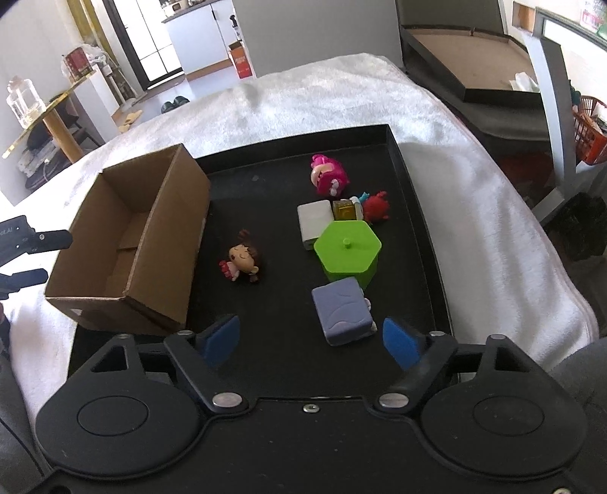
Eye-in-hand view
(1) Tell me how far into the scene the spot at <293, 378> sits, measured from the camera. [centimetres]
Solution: 22.0 cm
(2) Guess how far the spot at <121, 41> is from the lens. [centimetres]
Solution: 192.2 cm
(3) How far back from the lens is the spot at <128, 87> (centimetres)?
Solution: 232.1 cm
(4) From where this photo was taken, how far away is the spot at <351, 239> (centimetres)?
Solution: 23.2 cm
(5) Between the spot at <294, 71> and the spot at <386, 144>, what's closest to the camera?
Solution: the spot at <386, 144>
